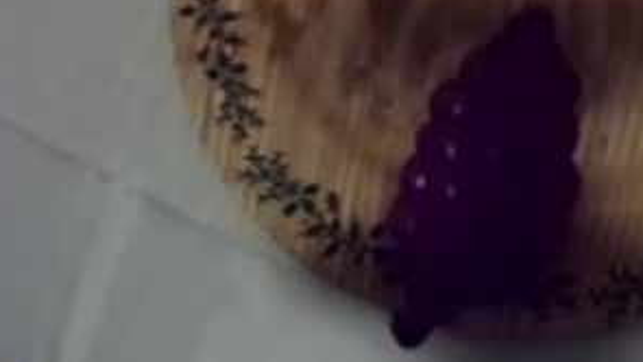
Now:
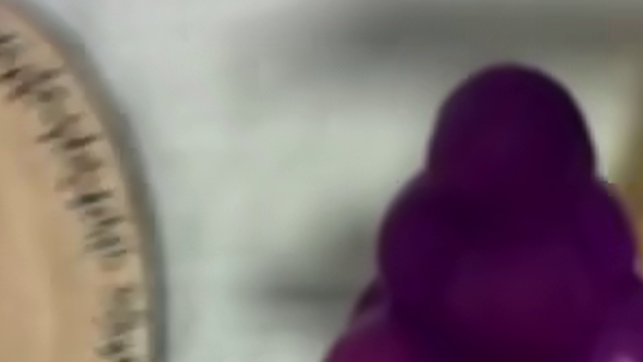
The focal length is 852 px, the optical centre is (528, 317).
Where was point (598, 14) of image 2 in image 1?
out of view
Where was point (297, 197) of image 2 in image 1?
out of view
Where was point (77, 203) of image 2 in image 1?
out of view
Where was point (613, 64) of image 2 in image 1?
out of view
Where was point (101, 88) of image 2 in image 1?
out of view
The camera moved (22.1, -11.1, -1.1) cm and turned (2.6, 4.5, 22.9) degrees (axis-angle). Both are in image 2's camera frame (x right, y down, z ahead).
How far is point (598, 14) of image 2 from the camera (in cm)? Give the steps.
Match in image 1: out of view, so can't triangulate
Depth ≈ 31.0 cm
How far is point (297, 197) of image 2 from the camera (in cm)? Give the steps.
Match in image 1: out of view, so can't triangulate
Depth ≈ 32.0 cm
